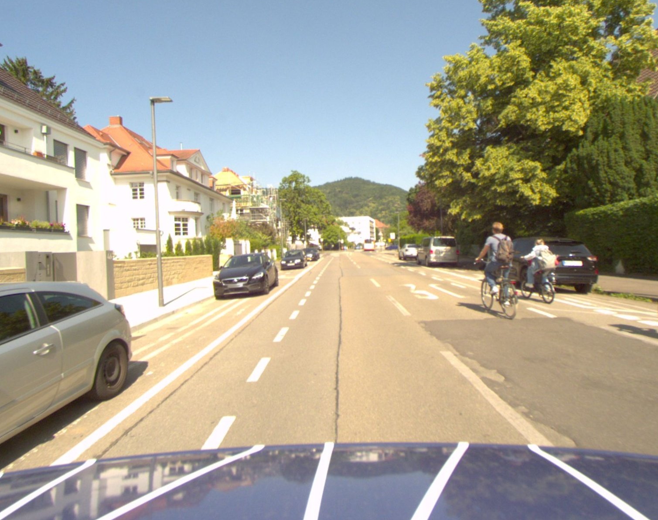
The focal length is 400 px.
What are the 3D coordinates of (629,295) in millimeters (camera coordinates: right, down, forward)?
(8098, 943, 10711)

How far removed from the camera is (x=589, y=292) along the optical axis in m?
11.6

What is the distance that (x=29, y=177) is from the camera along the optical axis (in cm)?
1534

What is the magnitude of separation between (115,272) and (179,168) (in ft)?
94.1

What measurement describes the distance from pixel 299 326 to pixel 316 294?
536 cm

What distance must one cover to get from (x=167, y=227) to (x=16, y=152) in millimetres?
16445

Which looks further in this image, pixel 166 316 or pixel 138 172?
pixel 138 172

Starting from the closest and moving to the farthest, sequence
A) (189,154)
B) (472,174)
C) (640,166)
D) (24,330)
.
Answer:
(24,330) → (640,166) → (472,174) → (189,154)

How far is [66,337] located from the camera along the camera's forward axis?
393 centimetres

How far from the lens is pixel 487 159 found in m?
19.5

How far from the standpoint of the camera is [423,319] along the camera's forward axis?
825 centimetres

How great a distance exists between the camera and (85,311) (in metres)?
4.39

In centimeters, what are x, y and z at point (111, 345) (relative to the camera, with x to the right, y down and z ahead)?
(-244, 96, 453)

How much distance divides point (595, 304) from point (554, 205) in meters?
12.8

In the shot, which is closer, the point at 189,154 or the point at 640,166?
the point at 640,166

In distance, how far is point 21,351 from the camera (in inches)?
135

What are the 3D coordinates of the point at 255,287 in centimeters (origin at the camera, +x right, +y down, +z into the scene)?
(-237, 87, 1298)

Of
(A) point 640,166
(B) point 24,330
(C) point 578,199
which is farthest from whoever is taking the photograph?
(C) point 578,199

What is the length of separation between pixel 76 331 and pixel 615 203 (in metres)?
17.6

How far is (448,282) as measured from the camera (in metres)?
15.7

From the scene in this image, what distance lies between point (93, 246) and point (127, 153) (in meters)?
16.4

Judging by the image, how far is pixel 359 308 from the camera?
33.0 feet
